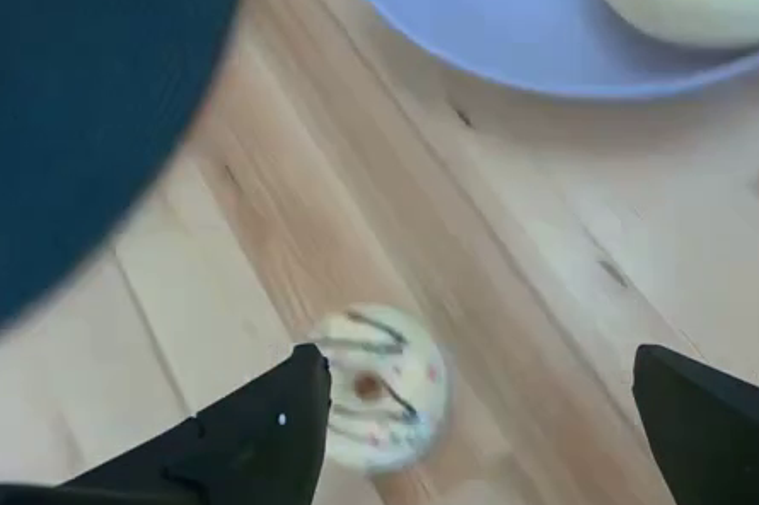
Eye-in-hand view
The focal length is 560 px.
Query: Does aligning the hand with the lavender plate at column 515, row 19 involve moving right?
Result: Yes.
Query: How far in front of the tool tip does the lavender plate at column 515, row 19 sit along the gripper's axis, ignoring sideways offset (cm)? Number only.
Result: 11.9
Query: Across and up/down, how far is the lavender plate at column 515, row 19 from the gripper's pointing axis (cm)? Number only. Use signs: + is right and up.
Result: [1.9, 7.1]
